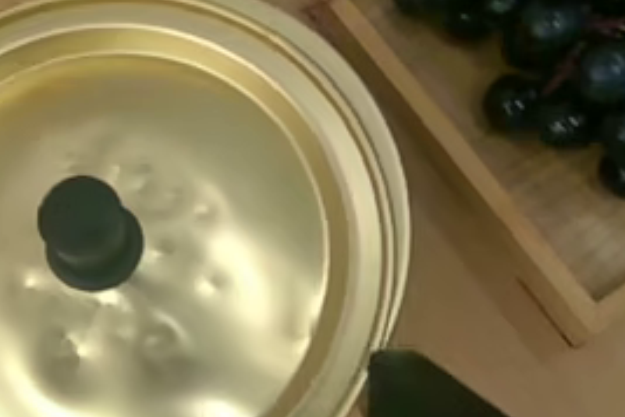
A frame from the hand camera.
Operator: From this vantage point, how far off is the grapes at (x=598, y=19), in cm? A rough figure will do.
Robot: I'd say 30 cm.
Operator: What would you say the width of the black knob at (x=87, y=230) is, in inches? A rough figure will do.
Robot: Just about 1 in.
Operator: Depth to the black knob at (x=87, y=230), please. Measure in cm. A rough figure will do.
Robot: Its depth is about 24 cm.
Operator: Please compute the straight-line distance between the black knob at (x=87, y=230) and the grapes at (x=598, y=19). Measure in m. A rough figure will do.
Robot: Around 0.18 m.
